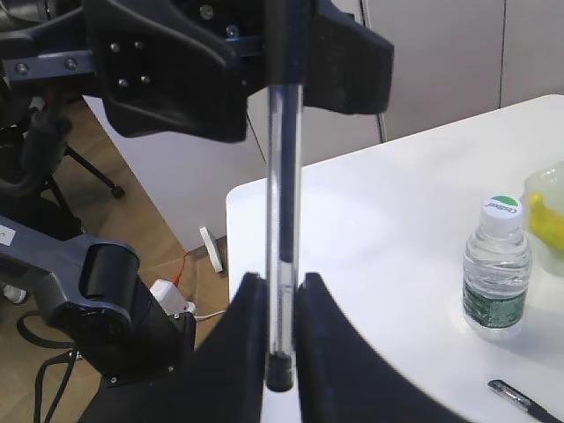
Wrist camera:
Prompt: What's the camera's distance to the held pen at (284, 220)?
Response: 112 millimetres

